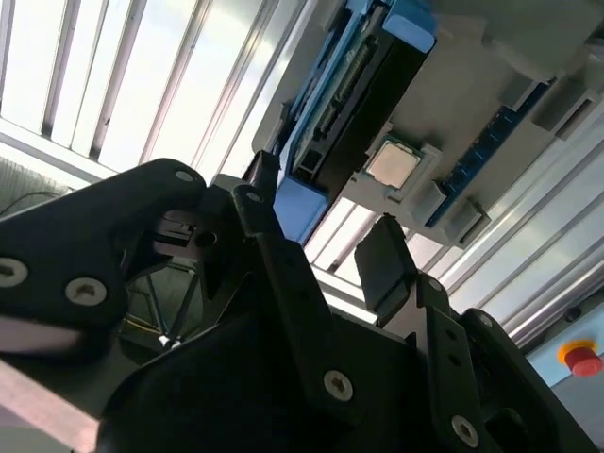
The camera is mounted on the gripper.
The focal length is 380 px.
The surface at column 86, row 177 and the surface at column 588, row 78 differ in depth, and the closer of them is the surface at column 588, row 78.
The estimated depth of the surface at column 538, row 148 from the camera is 29.8 centimetres.
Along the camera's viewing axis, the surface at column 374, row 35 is 12.7 centimetres out.
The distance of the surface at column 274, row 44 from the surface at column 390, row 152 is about 11.7 centimetres.
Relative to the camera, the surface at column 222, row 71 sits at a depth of 28.1 centimetres.
